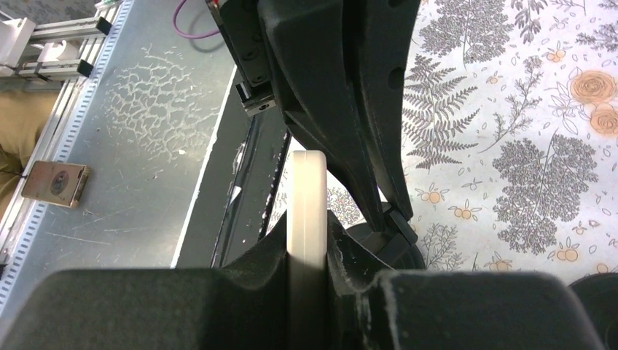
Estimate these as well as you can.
Operator: Which of the spot at x=114, y=264 and the spot at x=250, y=90 is at the front, depth-wise?
Robot: the spot at x=250, y=90
Operator: Estimate the depth separation of the spot at x=256, y=271 relative to the spot at x=360, y=304. [centimetres] No need to be exact. Say it as you would aloud.
Robot: three centimetres
Operator: How far is the spot at x=358, y=187 from where the picture was taken, in centimetres? No need to be exact. Say it as you would aloud.
Robot: fifteen centimetres
Operator: does the camera sit more than 20 centimetres from the spot at x=468, y=197
(yes/no)
Robot: yes
Operator: What's the camera depth reading for the spot at x=298, y=280, in centimetres? No need to be exact. Say it as you would aloud.
Robot: nine centimetres
